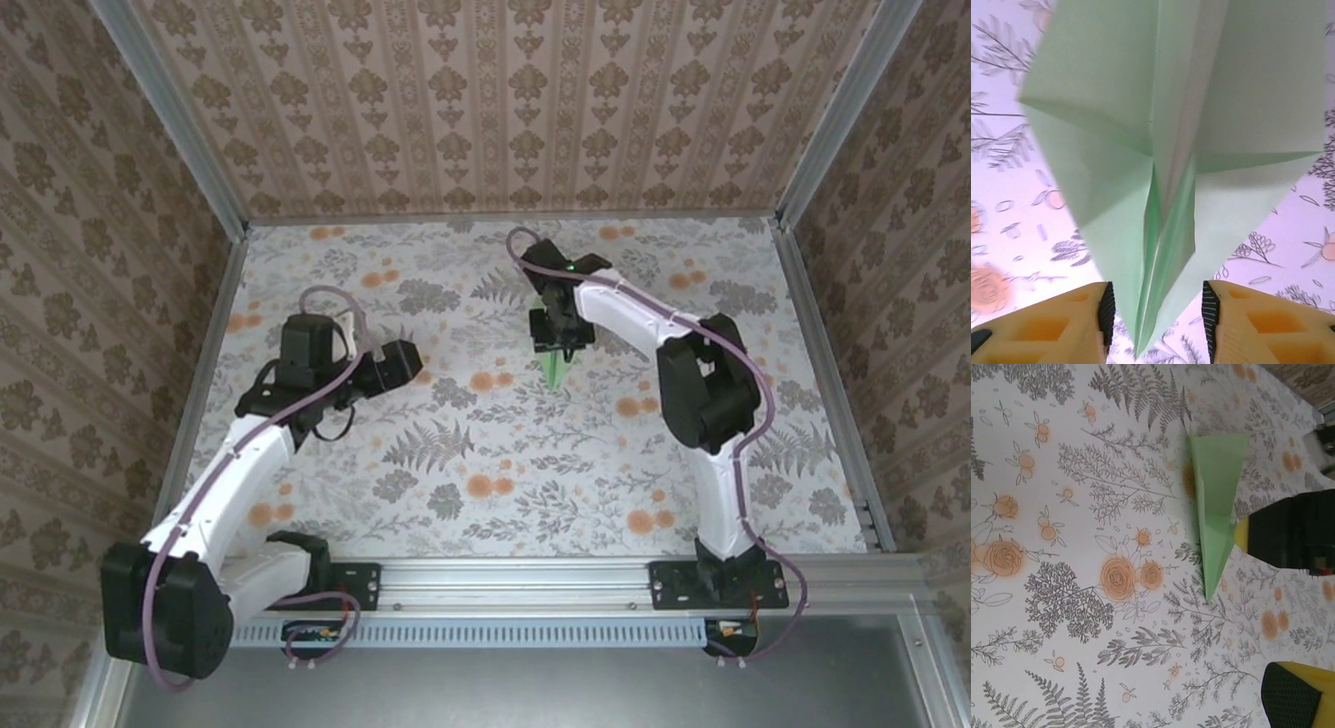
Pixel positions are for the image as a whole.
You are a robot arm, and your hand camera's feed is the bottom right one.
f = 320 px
Give the lateral move that would center the gripper on the plane at (1216, 487). Give it in inches.
right 4.9 inches

